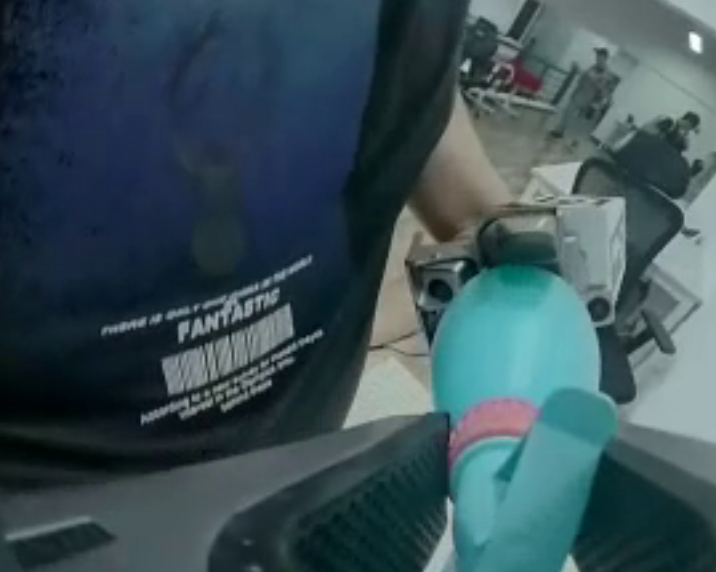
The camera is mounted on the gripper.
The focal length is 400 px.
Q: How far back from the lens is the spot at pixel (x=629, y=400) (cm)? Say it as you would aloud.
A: One hundred seventeen centimetres
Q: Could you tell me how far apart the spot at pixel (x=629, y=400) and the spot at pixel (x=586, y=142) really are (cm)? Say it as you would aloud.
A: Five hundred twelve centimetres
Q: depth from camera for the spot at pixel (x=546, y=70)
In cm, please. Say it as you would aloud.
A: Four hundred eighty-nine centimetres
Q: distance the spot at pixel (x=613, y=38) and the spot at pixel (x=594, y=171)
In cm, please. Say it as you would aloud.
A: Five hundred thirteen centimetres
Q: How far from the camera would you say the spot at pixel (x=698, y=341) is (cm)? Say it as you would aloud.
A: One hundred five centimetres
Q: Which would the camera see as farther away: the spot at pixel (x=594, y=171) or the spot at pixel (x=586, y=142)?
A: The spot at pixel (x=586, y=142)
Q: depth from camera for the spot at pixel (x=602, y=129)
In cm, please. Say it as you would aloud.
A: Four hundred eighty centimetres
